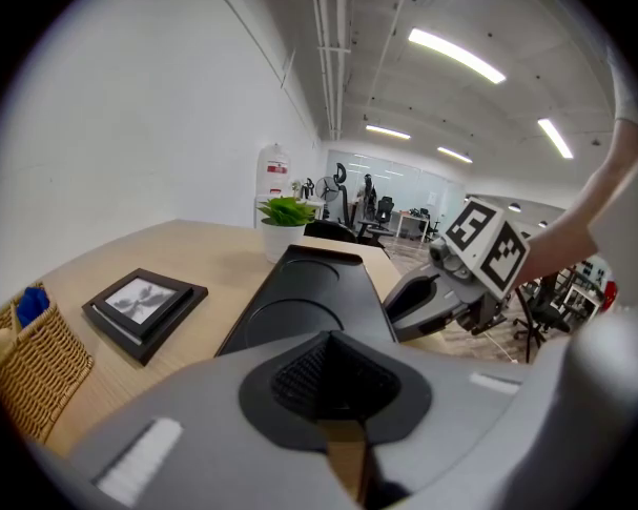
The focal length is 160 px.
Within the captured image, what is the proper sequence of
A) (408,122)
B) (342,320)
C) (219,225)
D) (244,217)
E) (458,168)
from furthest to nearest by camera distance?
(458,168)
(408,122)
(244,217)
(219,225)
(342,320)

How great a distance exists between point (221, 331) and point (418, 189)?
5.54 meters

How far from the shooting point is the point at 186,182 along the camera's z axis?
0.67m

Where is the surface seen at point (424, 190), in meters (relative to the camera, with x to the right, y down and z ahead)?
(3.249, -2.009, 4.138)

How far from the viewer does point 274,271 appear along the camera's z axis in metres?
0.20

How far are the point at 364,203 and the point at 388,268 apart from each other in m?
4.34

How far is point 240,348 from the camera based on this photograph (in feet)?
0.32

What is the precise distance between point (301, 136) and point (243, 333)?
10.305ft

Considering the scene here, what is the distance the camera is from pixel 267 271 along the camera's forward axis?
13.31 inches

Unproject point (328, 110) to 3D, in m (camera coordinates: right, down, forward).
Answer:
(0.174, -3.058, 2.653)

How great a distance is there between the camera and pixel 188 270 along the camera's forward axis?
28.6 centimetres

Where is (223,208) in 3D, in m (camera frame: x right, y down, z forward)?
(-0.704, -0.340, 1.042)

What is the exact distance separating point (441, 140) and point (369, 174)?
238.0cm

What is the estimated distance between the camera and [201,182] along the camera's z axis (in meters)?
0.78

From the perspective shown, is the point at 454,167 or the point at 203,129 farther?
the point at 454,167

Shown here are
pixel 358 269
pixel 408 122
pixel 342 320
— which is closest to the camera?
pixel 342 320

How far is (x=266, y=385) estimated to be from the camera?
48 mm

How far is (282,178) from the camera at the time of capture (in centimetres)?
145.2

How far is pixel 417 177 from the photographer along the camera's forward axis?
405.7 centimetres

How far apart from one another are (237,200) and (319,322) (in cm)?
134.8

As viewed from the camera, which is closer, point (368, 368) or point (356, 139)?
point (368, 368)

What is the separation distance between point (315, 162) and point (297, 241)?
4.52m

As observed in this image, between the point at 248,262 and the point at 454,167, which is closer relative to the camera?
the point at 248,262
